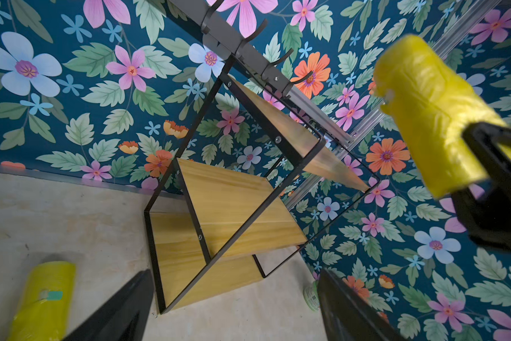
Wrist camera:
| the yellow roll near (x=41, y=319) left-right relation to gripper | left |
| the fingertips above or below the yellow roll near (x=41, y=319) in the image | above |
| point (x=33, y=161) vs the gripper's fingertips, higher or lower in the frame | higher |
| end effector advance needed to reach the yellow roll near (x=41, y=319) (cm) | 6.3 |
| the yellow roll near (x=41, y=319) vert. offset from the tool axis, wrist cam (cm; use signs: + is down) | 15.6 |
